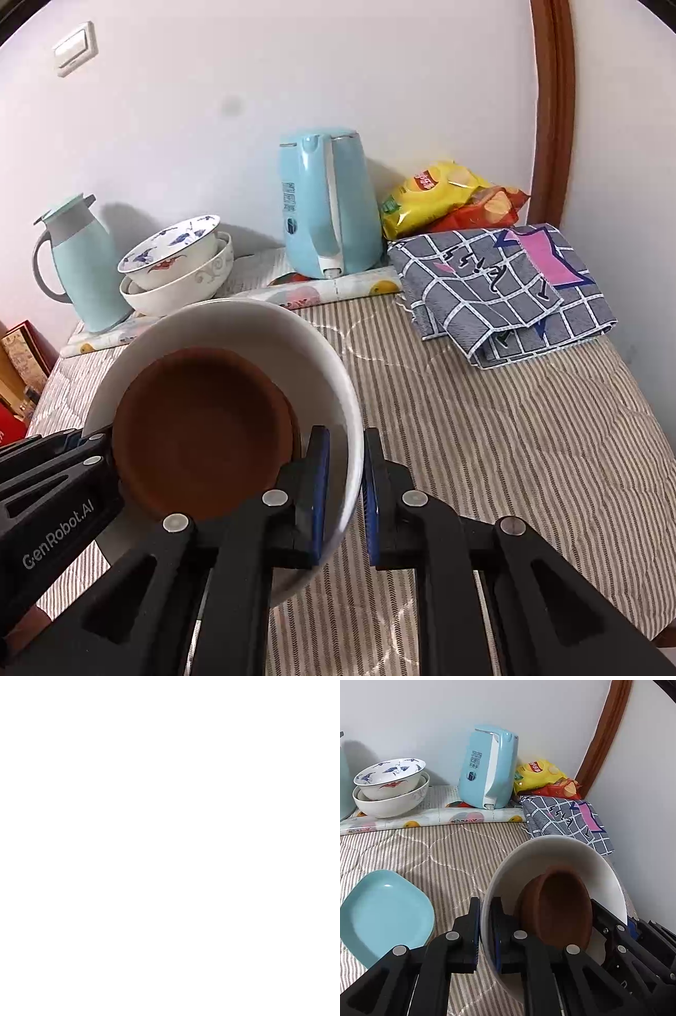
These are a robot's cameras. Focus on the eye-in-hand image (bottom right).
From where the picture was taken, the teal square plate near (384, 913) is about 19 centimeters away.
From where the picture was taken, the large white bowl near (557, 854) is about 14 centimeters away.
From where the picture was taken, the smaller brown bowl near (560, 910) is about 13 centimeters away.
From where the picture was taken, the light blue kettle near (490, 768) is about 34 centimeters away.
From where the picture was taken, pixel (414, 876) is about 26 centimeters away.
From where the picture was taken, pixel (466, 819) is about 37 centimeters away.
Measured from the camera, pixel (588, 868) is 14 centimeters away.
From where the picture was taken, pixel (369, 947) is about 15 centimeters away.
